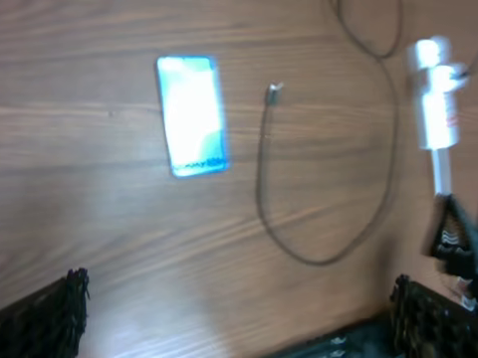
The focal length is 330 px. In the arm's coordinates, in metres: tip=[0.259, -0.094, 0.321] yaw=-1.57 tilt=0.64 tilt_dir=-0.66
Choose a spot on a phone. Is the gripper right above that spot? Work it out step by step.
Phone: at (187, 73)
Spot straight below the gripper: (129, 214)
Error right in the image ≈ 0.068 m
Error up in the image ≈ 0.186 m
Image right, in the arm's axes = (cos(yaw), sin(yaw)) = (cos(-1.57), sin(-1.57)) = (0.001, -1.000)
Image up, in the arm's axes = (-sin(yaw), cos(yaw)) = (1.000, 0.001)
Move = error right × image right + error up × image up = 0.068 × (0.001, -1.000) + 0.186 × (1.000, 0.001) = (0.186, -0.068) m
Goal = tip + move = (0.259, -0.094) + (0.186, -0.068) = (0.445, -0.162) m
Length of the move = √(0.186² + (-0.068)²) = 0.198 m
Lined up (within 0.02 m)? 0.198 ≥ 0.02, so no
